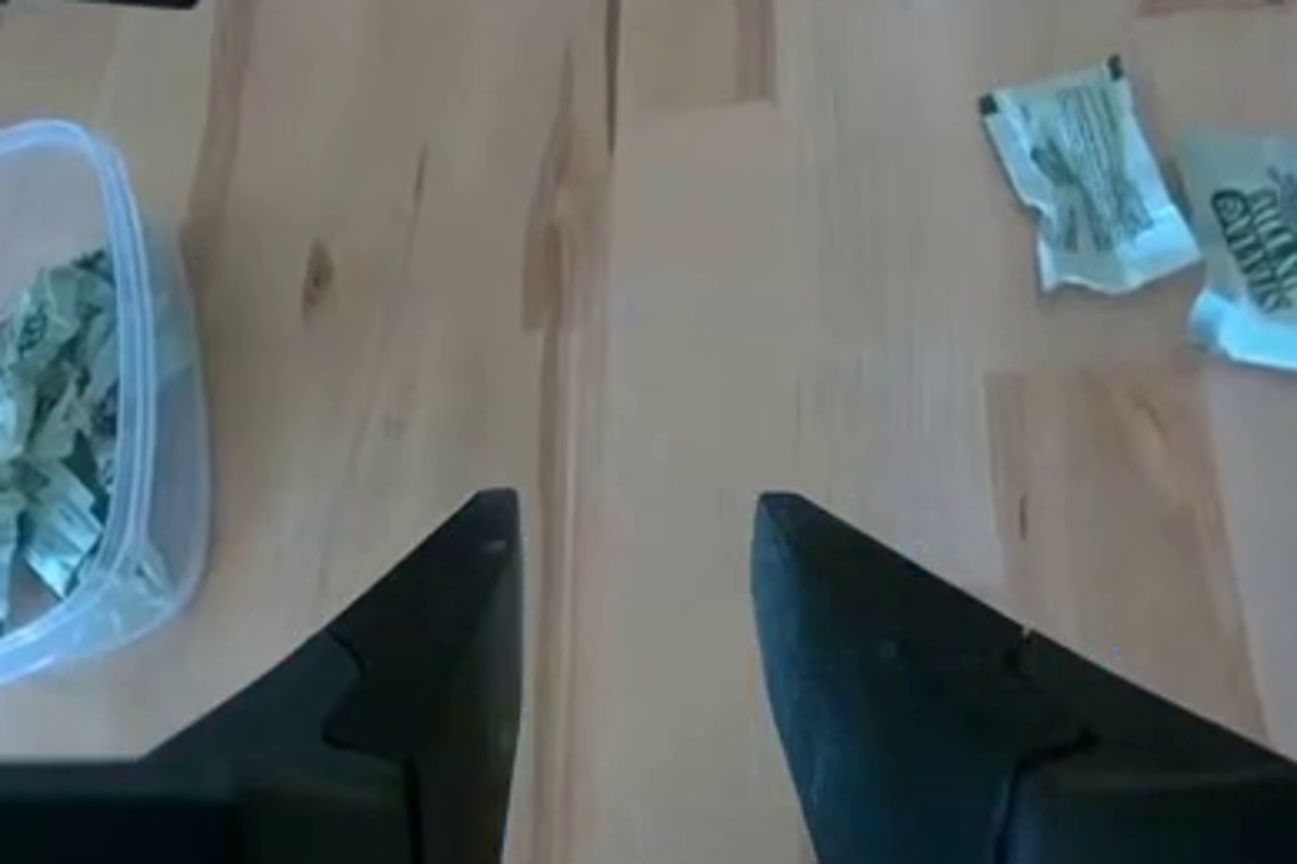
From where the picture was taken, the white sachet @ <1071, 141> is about 0.254 m away.
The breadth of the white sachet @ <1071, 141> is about 0.028 m.
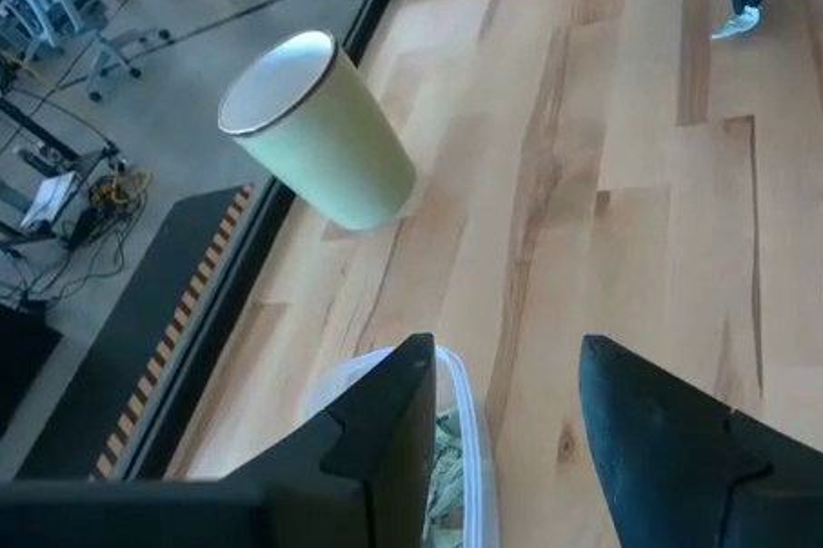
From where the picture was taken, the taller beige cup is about 0.358 m away.
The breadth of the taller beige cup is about 0.081 m.
